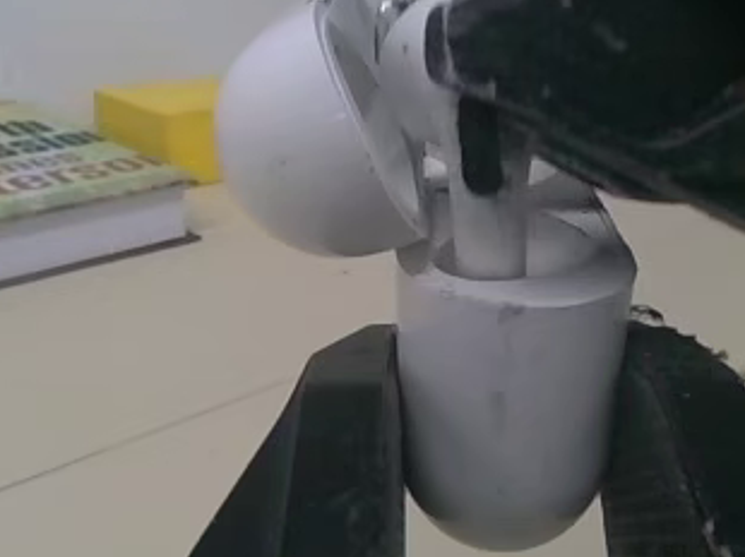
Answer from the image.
### Estimate the lid's real width, not how big it looks in the image. In cm, please. Use a full sentence.
The true width of the lid is 1.4 cm.

### what depth is the white earbud case at
In cm, please. Use a full sentence.
The white earbud case has a depth from the camera of 7.7 cm.

### What is the distance between the camera and the lid in cm? Use a full sentence.
From the viewpoint of this photo, the lid is 7.1 cm away.

